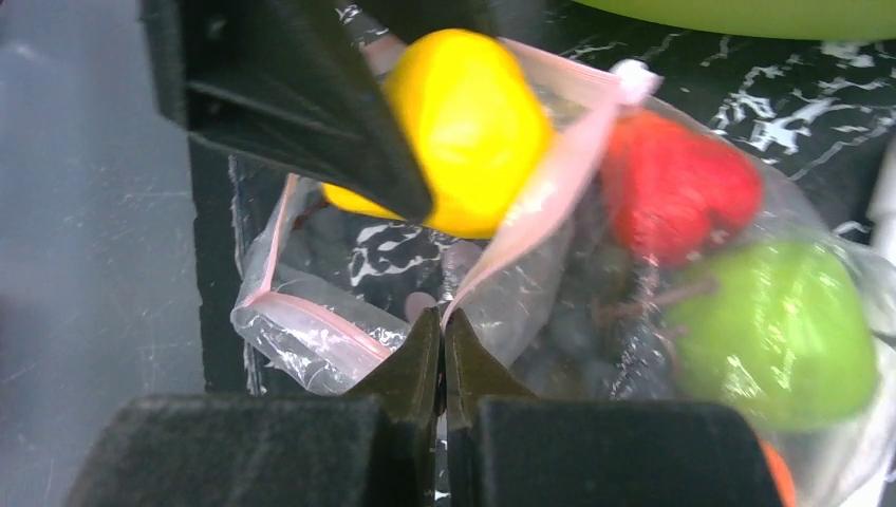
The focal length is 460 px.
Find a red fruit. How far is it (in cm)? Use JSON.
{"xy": [683, 184], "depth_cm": 17.4}
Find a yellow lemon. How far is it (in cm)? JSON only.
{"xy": [474, 121], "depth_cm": 13.8}
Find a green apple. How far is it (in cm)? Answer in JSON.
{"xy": [776, 340], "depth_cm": 14.9}
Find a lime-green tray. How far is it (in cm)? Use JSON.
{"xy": [822, 20], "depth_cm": 20.7}
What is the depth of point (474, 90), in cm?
14.0
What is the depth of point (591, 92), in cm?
17.6
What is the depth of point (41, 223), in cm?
52.1
